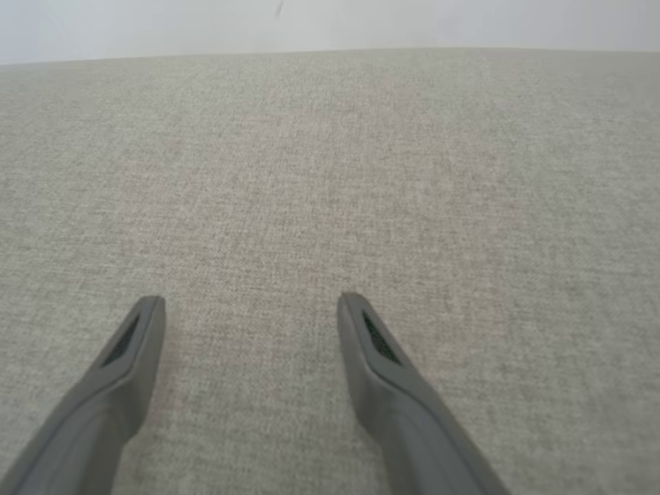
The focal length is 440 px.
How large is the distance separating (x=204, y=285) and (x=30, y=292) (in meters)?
0.052

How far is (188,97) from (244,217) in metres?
0.123

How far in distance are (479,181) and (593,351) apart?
70 millimetres

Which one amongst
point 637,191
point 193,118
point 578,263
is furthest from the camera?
point 193,118

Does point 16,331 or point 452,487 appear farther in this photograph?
point 16,331

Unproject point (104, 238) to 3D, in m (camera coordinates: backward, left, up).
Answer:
(-0.132, 0.072, 0.004)

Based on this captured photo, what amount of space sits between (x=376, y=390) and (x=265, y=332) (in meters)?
0.036

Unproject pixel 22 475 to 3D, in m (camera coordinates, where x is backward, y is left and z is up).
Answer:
(-0.054, 0.045, -0.033)

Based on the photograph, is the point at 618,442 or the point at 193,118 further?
the point at 193,118

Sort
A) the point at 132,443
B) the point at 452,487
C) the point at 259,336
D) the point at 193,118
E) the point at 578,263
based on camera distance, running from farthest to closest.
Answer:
1. the point at 193,118
2. the point at 578,263
3. the point at 259,336
4. the point at 132,443
5. the point at 452,487

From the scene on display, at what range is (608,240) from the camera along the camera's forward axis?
5.35 inches

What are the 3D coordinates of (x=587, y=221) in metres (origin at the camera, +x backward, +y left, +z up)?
(-0.143, -0.077, 0.007)

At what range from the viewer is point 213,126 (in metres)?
0.197

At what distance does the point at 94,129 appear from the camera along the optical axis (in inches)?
7.83

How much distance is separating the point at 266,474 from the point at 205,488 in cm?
1.3

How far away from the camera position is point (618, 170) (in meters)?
0.167

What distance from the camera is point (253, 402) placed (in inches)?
3.66

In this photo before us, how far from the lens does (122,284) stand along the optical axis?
11.7 cm

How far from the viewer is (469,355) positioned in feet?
0.341

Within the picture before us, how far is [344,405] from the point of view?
94 millimetres

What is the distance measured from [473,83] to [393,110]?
5.7 cm

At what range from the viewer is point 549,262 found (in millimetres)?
128

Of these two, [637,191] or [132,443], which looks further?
[637,191]
